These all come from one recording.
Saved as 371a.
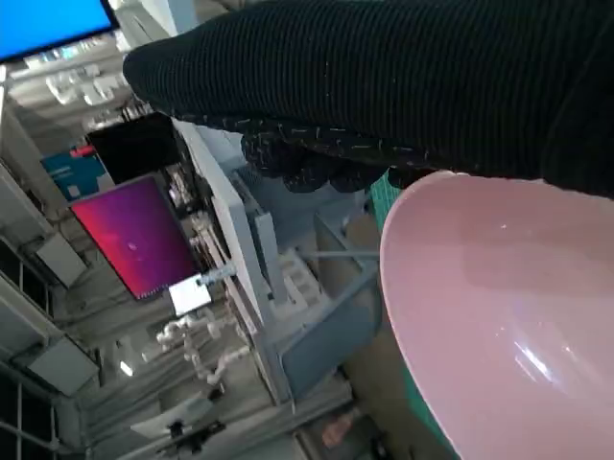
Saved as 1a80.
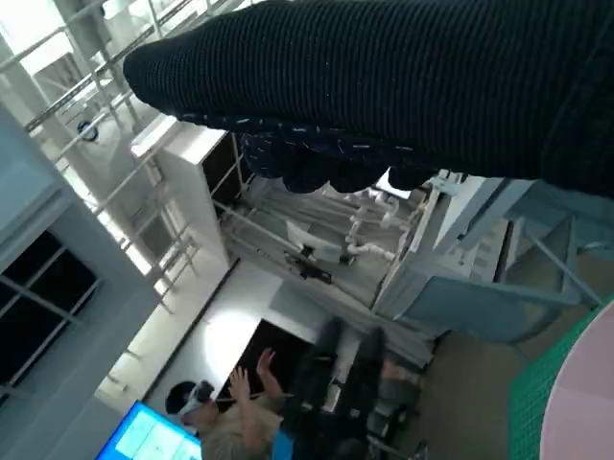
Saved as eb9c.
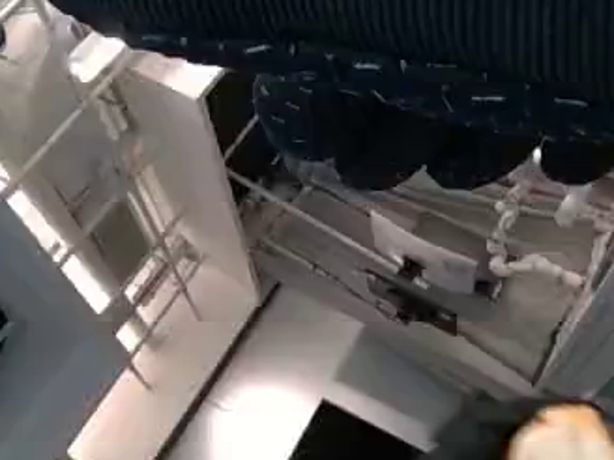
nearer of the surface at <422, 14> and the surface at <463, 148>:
the surface at <422, 14>
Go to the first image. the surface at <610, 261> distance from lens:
159 mm
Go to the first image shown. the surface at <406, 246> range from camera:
210 mm
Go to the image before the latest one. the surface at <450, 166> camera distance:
68 mm
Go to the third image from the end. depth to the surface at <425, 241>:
205 mm
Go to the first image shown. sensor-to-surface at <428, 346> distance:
224 mm
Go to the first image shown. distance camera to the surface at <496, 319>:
214 mm
